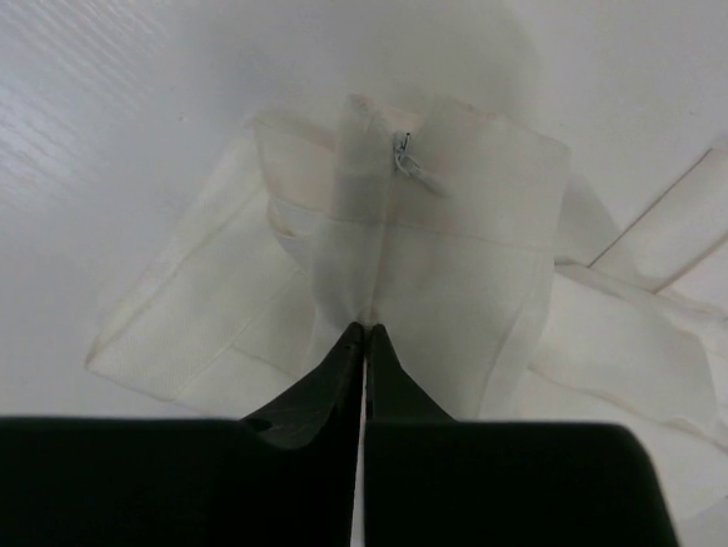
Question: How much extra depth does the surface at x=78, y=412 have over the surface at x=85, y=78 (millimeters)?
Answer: 54 mm

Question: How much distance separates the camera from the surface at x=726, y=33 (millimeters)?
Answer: 173 mm

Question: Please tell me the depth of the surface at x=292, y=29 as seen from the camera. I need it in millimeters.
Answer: 147 mm

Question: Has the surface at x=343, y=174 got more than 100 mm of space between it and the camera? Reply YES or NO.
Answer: YES

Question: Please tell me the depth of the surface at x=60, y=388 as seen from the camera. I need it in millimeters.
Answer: 190 mm

